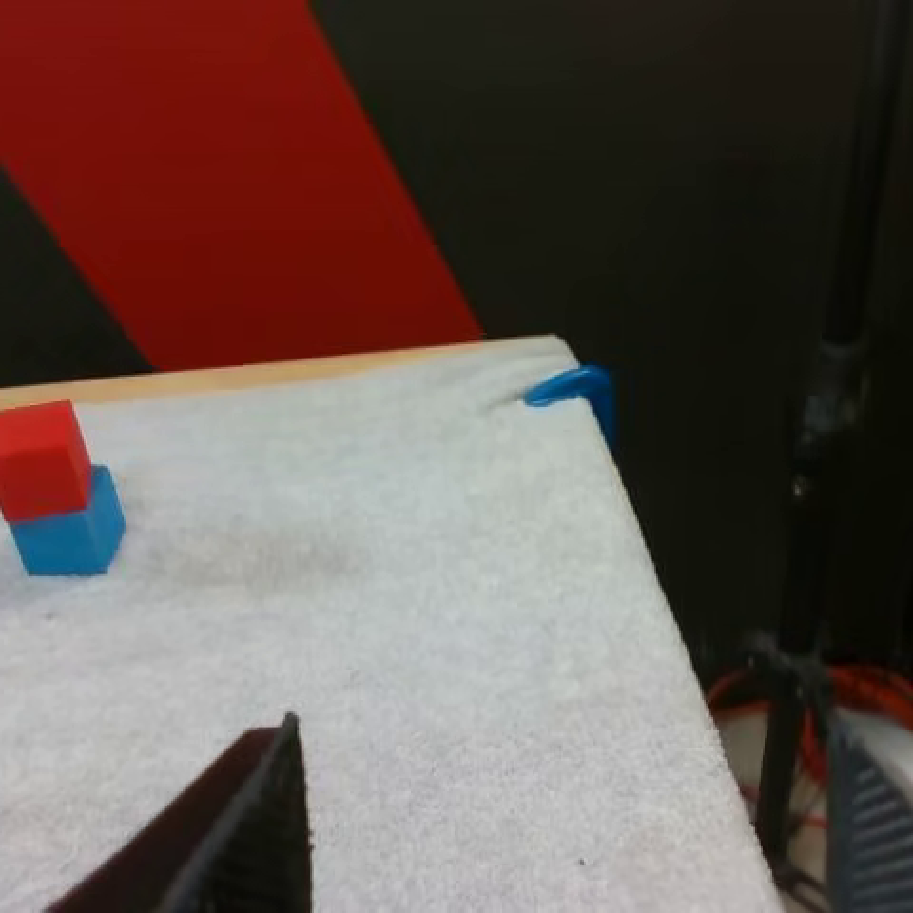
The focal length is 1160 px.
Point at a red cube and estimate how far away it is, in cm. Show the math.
Pixel: (37, 461)
Edge pixels: (25, 408), (47, 516)
Apparent span = √((47 - 25)² + (516 - 408)²) = 110 px
Real span ≈ 5.4 cm
Depth = focal length × real span / apparent span = 1160 × 5.4 / 110 = 56.9 cm
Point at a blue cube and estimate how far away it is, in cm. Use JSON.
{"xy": [75, 543], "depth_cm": 57.9}
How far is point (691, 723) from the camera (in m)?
0.506
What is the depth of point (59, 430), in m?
0.559
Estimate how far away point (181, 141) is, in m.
0.970
